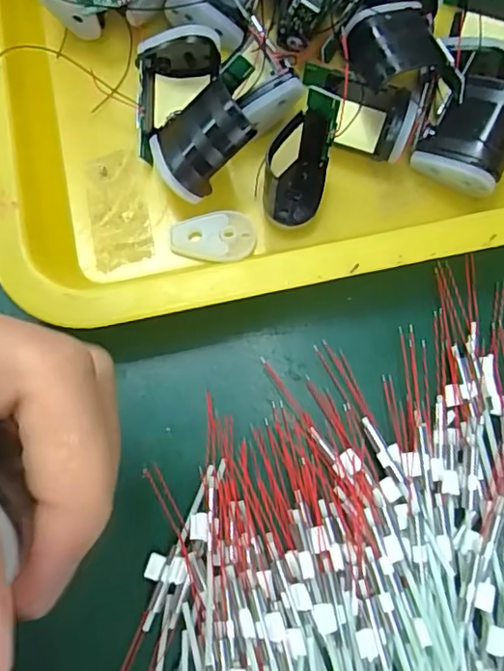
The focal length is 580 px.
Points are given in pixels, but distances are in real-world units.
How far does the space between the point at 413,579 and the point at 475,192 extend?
0.504 feet

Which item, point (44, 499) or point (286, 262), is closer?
point (44, 499)

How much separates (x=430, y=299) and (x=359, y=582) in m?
0.11

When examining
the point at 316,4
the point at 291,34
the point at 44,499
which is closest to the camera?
the point at 44,499

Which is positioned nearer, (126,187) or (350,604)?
(350,604)

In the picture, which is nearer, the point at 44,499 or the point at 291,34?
the point at 44,499

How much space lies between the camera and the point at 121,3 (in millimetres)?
240

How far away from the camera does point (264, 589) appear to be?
0.679ft

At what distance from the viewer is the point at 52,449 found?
0.353 feet

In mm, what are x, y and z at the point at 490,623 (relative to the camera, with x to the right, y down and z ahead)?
(80, 96, 194)

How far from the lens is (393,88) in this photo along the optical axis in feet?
0.80

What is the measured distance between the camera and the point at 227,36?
254mm

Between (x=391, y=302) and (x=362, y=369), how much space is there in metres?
0.03

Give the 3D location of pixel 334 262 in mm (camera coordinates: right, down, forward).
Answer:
(30, -27, 208)

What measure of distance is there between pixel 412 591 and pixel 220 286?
0.410 ft

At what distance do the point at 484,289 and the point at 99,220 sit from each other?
16.4 cm

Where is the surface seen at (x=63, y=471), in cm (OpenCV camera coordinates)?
(-3.5, 2.5, 10.8)

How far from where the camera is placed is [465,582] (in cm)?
20.0

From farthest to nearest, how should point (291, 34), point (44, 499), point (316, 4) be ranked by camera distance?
point (291, 34) > point (316, 4) > point (44, 499)

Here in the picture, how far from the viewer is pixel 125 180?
0.25m

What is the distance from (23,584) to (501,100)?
0.23m

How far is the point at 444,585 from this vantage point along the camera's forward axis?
0.669 feet

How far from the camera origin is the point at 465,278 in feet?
0.75
